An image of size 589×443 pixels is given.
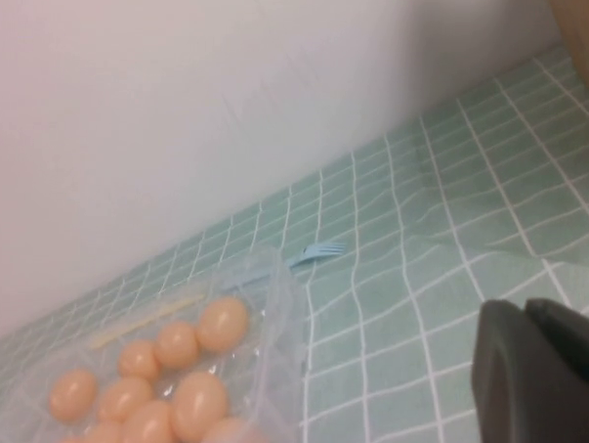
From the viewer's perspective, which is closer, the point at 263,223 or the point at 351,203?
the point at 351,203

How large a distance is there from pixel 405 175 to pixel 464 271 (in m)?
0.214

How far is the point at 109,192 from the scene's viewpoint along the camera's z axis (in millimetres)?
819

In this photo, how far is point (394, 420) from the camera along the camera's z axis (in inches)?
14.26

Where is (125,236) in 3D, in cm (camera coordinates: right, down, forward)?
(-24.5, 2.1, 85.7)

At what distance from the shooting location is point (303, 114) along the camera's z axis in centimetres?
74.5

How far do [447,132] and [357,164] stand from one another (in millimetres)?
117

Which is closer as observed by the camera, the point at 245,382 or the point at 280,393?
the point at 280,393

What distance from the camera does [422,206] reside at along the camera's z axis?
0.548 metres

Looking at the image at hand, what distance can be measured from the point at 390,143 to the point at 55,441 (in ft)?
1.588

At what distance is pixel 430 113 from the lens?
72.0cm

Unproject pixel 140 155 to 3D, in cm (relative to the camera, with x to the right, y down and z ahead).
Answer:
(-20.5, -8.8, 78.6)

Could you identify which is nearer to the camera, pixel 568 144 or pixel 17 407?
pixel 568 144

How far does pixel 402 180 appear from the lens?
0.616 meters

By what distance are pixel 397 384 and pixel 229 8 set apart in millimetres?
481

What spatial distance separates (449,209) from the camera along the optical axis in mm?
519

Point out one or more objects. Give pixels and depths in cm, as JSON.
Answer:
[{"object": "box", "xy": [282, 312], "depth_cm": 44.6}]

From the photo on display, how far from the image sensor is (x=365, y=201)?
62.2 cm
